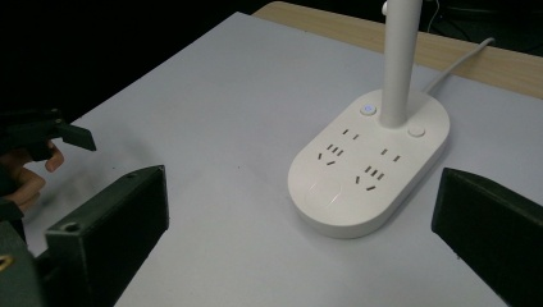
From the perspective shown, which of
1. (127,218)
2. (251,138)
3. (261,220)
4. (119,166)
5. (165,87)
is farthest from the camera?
(165,87)

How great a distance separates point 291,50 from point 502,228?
0.424 meters

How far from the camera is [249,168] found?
324 mm

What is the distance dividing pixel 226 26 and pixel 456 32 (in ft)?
4.241

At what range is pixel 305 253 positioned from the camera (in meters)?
0.247

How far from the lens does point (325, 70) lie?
0.394 m

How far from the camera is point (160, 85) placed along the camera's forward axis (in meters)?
0.495

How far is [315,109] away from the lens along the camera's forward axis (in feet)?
1.161

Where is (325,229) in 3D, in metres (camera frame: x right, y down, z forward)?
(0.047, 0.065, 0.237)

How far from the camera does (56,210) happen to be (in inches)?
14.50

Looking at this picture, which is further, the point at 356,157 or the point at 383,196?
the point at 356,157

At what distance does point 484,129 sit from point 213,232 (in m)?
0.291

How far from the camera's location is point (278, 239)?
262 millimetres

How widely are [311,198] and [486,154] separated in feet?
0.560

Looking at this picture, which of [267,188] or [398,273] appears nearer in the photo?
[398,273]

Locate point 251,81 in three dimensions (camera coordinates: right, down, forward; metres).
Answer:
(-0.030, -0.111, 0.428)

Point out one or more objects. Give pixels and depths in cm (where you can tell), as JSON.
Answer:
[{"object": "plain round button", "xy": [416, 132], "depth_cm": 25.5}, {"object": "white cord", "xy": [457, 60]}, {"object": "lit button", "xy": [368, 109], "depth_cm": 28.7}]

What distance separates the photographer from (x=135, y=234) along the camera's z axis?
0.240ft
